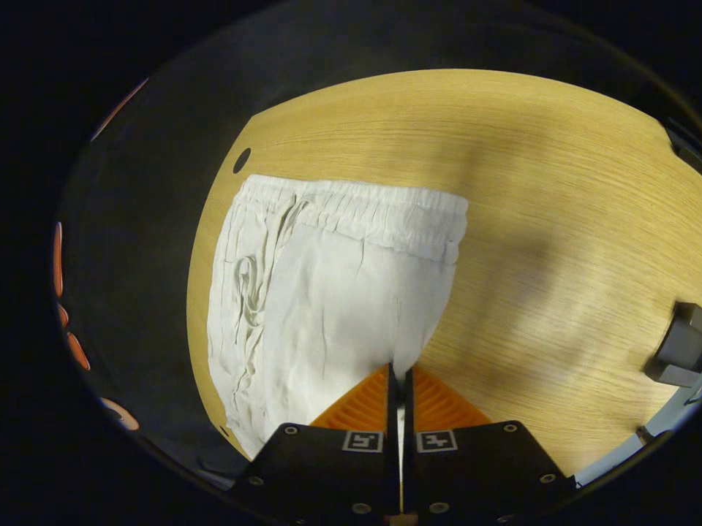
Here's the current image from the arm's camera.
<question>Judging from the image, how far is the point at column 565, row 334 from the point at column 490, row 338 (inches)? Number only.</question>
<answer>1.8</answer>
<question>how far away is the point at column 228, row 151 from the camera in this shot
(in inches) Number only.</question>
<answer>16.9</answer>
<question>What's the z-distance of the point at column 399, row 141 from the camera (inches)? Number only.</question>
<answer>6.4</answer>
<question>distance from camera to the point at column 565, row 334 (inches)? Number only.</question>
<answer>3.1</answer>
